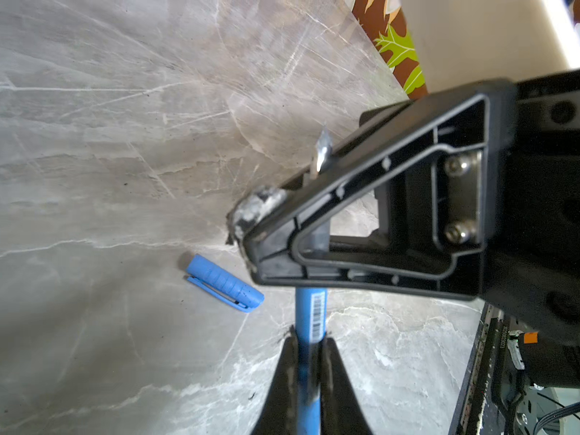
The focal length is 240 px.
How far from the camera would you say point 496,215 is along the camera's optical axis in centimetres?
7.0

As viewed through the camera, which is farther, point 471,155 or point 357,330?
point 357,330

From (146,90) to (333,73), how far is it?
0.973ft

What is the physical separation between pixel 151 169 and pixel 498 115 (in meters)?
0.21

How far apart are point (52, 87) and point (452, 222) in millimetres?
259

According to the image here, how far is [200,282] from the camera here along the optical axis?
0.583 feet

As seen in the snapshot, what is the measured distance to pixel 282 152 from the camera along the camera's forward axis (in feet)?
0.89

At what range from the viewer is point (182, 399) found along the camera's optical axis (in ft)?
0.49

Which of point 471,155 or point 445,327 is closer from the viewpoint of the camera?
point 471,155

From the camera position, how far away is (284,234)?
0.07 meters

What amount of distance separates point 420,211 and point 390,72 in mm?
598

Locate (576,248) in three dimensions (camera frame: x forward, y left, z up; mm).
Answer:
(59, -76, -8)

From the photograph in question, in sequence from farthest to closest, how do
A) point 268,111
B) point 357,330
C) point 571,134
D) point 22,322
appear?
point 268,111
point 357,330
point 22,322
point 571,134

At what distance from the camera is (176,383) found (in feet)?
0.50

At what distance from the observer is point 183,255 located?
18.2 centimetres

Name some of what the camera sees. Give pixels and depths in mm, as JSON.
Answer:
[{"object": "blue pen", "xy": [309, 312], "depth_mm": 89}, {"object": "ribbed blue cap", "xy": [225, 281], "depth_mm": 177}]

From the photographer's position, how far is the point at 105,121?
0.19 metres

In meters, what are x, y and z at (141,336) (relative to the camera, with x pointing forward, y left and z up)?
(0.153, 0.087, -0.066)
